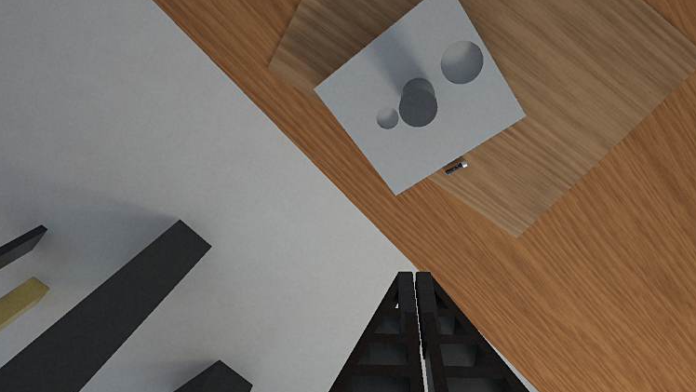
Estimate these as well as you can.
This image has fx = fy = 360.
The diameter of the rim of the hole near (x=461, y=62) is 42 millimetres.
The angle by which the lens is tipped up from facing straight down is 28°.
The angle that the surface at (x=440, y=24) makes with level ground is 0°.
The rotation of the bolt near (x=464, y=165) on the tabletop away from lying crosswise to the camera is 34°.
